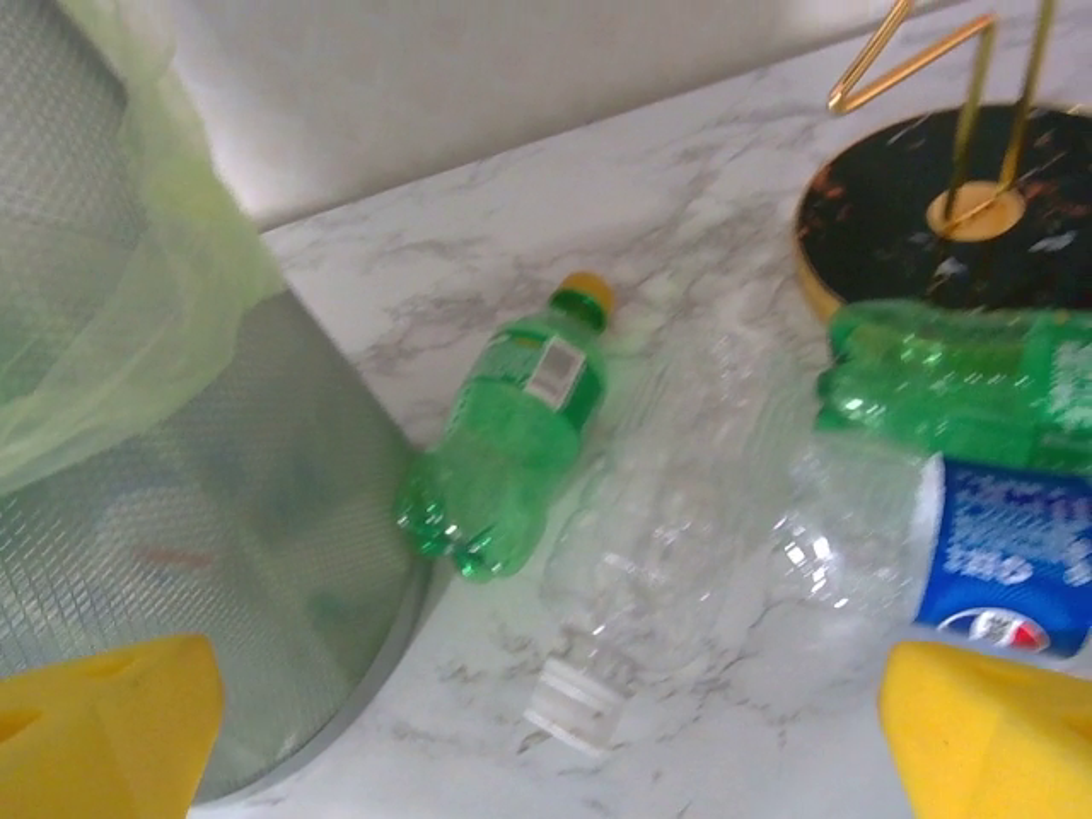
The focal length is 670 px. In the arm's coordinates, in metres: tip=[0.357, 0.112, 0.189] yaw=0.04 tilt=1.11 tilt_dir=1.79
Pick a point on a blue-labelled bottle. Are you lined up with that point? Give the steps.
Blue-labelled bottle: at (1000, 563)
Going straight down, the gripper lands at: (726, 816)
Gap right in the image ≈ 0.093 m
Gap up in the image ≈ 0.054 m
Image right, in the arm's axes = (cos(yaw), sin(yaw)) = (cos(0.04), sin(0.04)) = (0.999, 0.040)
Image up, in the arm's axes = (-sin(yaw), cos(yaw)) = (-0.040, 0.999)
Move = gap right · image right + gap up · image up = 0.093 · (0.999, 0.040) + 0.054 · (-0.040, 0.999) = (0.091, 0.058) m
Goal = tip + move = (0.357, 0.112) + (0.091, 0.058) = (0.448, 0.170) m
Length of the move = √(0.091² + 0.058²) = 0.108 m
Lined up (within 0.02 m)? 0.108 ≥ 0.02, so no
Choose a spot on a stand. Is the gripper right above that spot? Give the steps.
Stand: at (906, 205)
Going straight down, the gripper lands at: (726, 816)
Gap right in the image ≈ 0.126 m
Gap up in the image ≈ 0.241 m
Image right, in the arm's axes = (cos(yaw), sin(yaw)) = (cos(0.04), sin(0.04)) = (0.999, 0.040)
Image up, in the arm's axes = (-sin(yaw), cos(yaw)) = (-0.040, 0.999)
Move = gap right · image right + gap up · image up = 0.126 · (0.999, 0.040) + 0.241 · (-0.040, 0.999) = (0.116, 0.246) m
Goal = tip + move = (0.357, 0.112) + (0.116, 0.246) = (0.473, 0.358) m
Length of the move = √(0.116² + 0.246²) = 0.272 m
Lined up (within 0.02 m)? 0.272 ≥ 0.02, so no
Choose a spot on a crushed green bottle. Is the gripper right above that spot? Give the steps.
Crushed green bottle: at (958, 384)
Going straight down, the gripper lands at: (726, 816)
Gap right in the image ≈ 0.103 m
Gap up in the image ≈ 0.118 m
Image right, in the arm's axes = (cos(yaw), sin(yaw)) = (cos(0.04), sin(0.04)) = (0.999, 0.040)
Image up, in the arm's axes = (-sin(yaw), cos(yaw)) = (-0.040, 0.999)
Move = gap right · image right + gap up · image up = 0.103 · (0.999, 0.040) + 0.118 · (-0.040, 0.999) = (0.098, 0.122) m
Goal = tip + move = (0.357, 0.112) + (0.098, 0.122) = (0.455, 0.234) m
Length of the move = √(0.098² + 0.122²) = 0.156 m
Lined up (within 0.02 m)? 0.156 ≥ 0.02, so no
